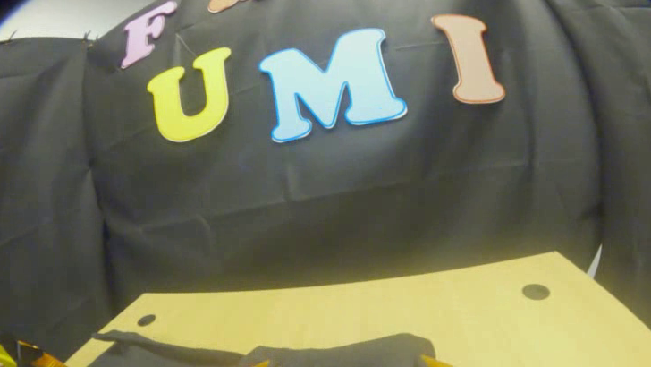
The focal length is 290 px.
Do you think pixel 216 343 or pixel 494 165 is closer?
pixel 216 343

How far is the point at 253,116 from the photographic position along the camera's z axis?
0.692 m

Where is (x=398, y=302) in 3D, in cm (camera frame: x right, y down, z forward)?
(12.1, 21.8, 42.4)

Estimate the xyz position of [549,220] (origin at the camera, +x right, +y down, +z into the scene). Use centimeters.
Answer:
(57.4, 7.6, 57.4)

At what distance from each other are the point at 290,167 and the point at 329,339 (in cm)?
42.7

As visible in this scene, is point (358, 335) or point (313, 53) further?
point (313, 53)

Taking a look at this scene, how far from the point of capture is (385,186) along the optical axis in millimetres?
621

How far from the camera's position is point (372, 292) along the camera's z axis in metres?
0.468

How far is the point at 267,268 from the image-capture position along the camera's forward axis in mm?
669

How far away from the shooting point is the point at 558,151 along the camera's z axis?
56.7 centimetres

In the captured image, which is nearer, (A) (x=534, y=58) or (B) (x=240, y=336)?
(B) (x=240, y=336)

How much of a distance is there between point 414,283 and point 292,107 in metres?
0.503

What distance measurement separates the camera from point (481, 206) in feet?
1.965

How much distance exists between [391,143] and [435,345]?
45.9 cm

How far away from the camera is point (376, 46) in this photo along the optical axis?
0.634 metres

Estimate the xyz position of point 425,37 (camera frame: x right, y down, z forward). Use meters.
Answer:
(0.240, -0.442, 0.623)

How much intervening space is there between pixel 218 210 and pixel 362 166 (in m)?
0.377

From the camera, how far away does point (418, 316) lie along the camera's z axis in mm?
375

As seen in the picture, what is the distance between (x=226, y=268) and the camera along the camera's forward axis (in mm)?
694

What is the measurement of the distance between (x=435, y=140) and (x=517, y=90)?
0.297 m

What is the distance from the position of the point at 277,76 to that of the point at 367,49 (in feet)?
0.744
